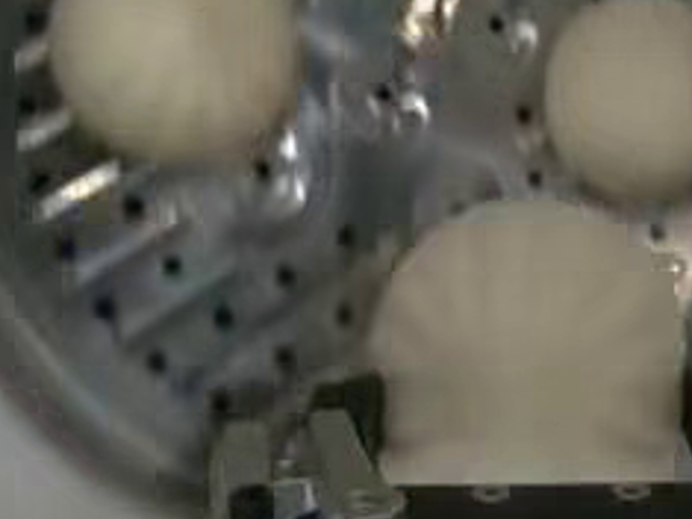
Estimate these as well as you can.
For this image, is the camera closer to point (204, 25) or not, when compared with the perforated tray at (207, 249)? Yes
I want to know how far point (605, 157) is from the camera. 32.5cm
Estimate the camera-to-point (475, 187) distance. 35.3cm
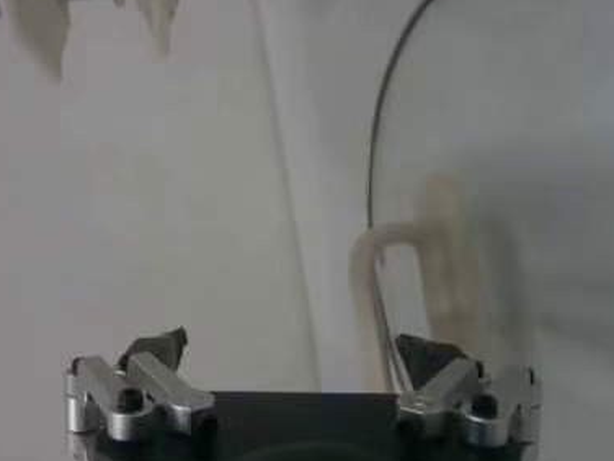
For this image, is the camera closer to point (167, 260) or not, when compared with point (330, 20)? No
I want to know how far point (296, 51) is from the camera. 48.3cm
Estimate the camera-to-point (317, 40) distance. 43.5cm
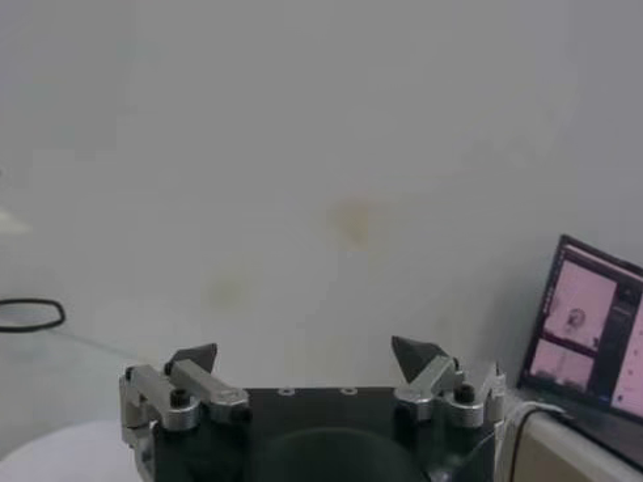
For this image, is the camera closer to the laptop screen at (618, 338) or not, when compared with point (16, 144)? No
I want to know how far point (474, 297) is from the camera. 79.8cm
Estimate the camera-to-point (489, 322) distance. 80.8cm
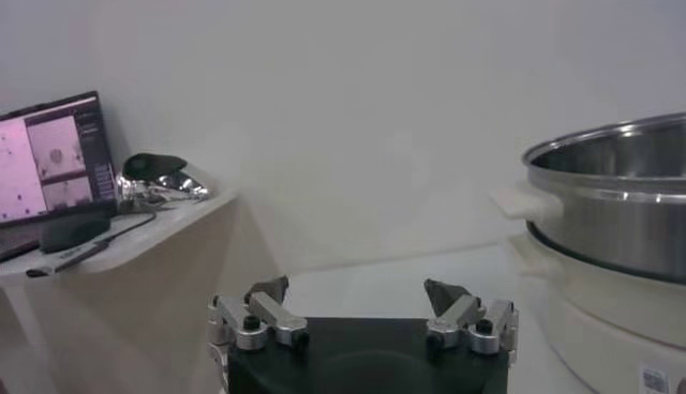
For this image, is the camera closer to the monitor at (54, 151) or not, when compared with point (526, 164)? No
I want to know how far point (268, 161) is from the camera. 72.2cm
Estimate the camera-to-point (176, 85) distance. 73.2cm
